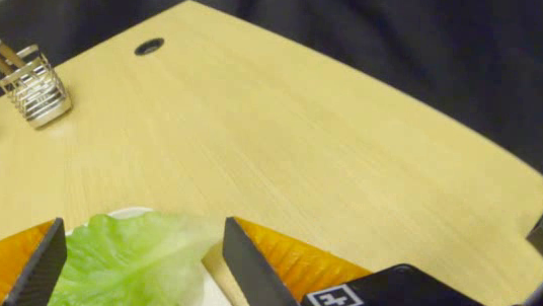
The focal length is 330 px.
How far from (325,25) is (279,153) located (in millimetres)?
754

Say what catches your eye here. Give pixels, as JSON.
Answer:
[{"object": "green lettuce leaf", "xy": [125, 274]}]

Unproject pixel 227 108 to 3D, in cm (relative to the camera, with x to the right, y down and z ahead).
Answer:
(-4.7, -5.4, 34.6)

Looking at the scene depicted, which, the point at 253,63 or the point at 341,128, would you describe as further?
the point at 253,63

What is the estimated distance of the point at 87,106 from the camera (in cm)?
39.4

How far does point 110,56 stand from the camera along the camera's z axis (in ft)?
1.612

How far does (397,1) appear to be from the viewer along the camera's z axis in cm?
65.4

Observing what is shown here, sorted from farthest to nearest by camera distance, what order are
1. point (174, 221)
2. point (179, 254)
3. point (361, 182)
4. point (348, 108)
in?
point (348, 108), point (361, 182), point (174, 221), point (179, 254)

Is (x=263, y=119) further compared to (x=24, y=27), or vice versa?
(x=24, y=27)

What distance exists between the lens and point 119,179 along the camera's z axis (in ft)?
0.964

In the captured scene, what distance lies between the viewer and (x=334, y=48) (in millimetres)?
945

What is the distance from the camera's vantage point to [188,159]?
0.993ft

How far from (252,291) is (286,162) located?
0.172 metres

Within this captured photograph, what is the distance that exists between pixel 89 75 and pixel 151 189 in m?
0.315

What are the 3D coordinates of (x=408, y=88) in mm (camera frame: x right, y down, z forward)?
(391, -167, 831)

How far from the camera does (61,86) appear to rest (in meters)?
0.385

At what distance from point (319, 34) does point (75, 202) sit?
88.8 cm

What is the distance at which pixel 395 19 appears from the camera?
70.0 centimetres
